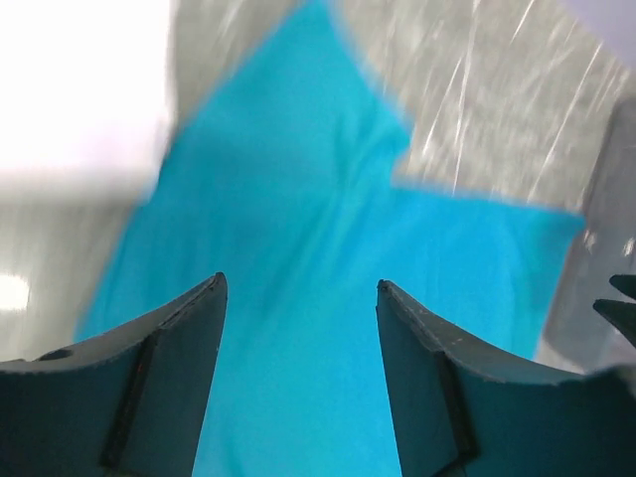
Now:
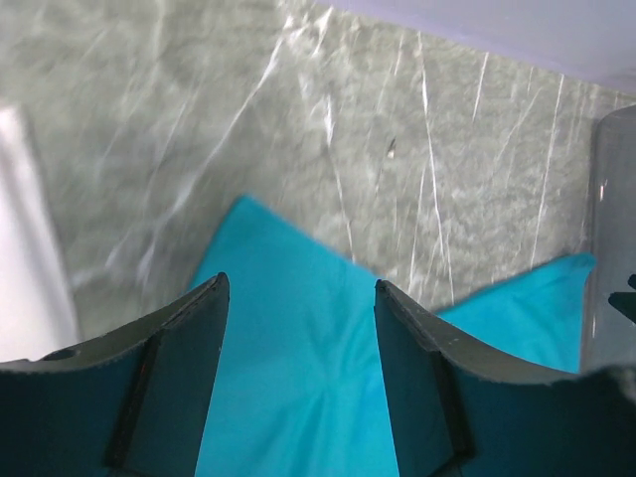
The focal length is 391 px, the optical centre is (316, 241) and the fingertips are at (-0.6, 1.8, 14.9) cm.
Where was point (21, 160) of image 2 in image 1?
out of view
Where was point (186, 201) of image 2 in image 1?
out of view
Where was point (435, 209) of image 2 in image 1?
[459, 101]
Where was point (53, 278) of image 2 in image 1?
out of view
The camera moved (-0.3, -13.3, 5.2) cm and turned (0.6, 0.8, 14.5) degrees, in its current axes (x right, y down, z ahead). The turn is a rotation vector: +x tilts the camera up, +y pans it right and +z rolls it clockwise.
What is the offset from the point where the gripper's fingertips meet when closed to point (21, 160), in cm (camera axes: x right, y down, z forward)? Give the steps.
In image 1: out of view, so can't triangulate
Estimated depth ≈ 16.0 cm
Right of the camera ≈ -12.3 cm
Down from the camera ≈ -3.4 cm
Offset = (right, down, depth) - fingertips = (-12.3, -3.4, 16.0) - (-0.6, 1.8, 14.9) = (-11.7, -5.2, 1.1) cm
Would closing now pinch that exact spot? no
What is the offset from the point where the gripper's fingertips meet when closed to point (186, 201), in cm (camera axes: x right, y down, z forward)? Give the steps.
In image 1: out of view, so can't triangulate
Estimated depth ≈ 21.0 cm
Right of the camera = (x - centre x) × depth / focal length = (186 - 316) × 21.0 / 391 = -7.0 cm
Down from the camera = (y - centre y) × depth / focal length = (201 - 241) × 21.0 / 391 = -2.1 cm
Offset = (right, down, depth) - fingertips = (-7.0, -2.1, 21.0) - (-0.6, 1.8, 14.9) = (-6.4, -3.9, 6.1) cm
Would closing now pinch that exact spot? no
